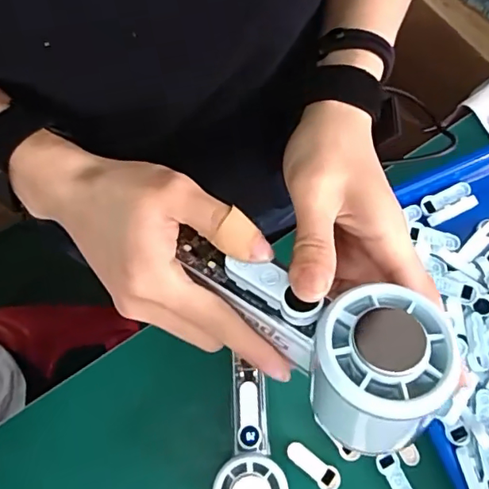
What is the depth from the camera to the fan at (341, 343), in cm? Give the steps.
Edge pixels: (186, 228), (380, 455)
Physical span parallel to the image plane ~ 13.9 cm
Apparent span = sqrt((380 - 186)**2 + (455 - 228)**2) = 299 px
Focal length ~ 540 px
Distance = focal length * physical span / apparent span = 540 * 13.9 / 299 = 25.1 cm
